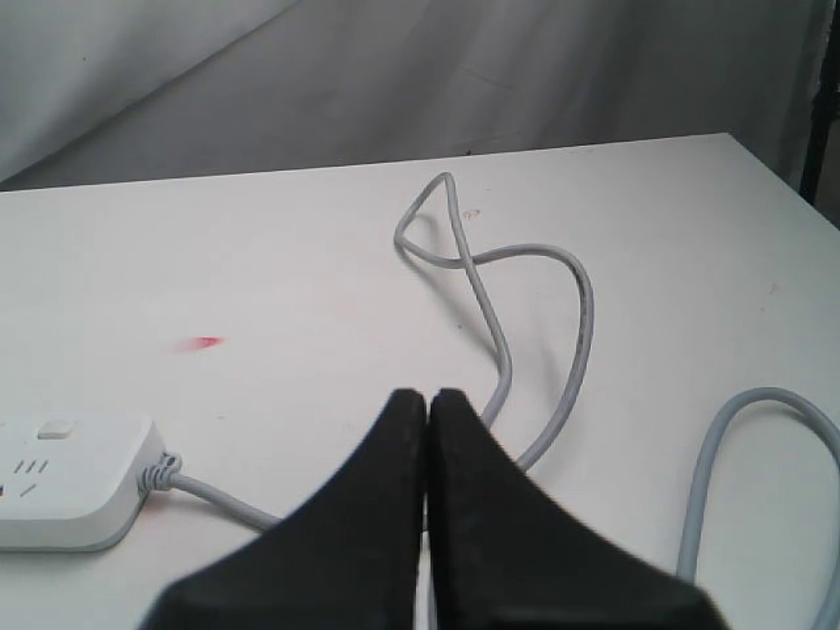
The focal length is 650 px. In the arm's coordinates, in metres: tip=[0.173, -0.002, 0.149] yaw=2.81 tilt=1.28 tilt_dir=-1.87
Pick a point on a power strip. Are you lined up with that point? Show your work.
Power strip: at (71, 495)
Where the gripper would land if it went straight down: below the picture
Error right in the picture ≈ -0.176 m
Error up in the picture ≈ 0.110 m
Picture right, in the arm's axes = (cos(yaw), sin(yaw)) = (cos(2.81), sin(2.81)) = (-0.946, 0.326)
Picture up, in the arm's axes = (-sin(yaw), cos(yaw)) = (-0.326, -0.946)
Move = error right × picture right + error up × picture up = -0.176 × (-0.946, 0.326) + 0.110 × (-0.326, -0.946) = (0.131, -0.161) m
Target = tip + move = (0.173, -0.002) + (0.131, -0.161) = (0.304, -0.163) m
Distance to move = √(0.131² + (-0.161)²) = 0.208 m
Lined up (within 0.02 m)? 0.208 ≥ 0.02, so no
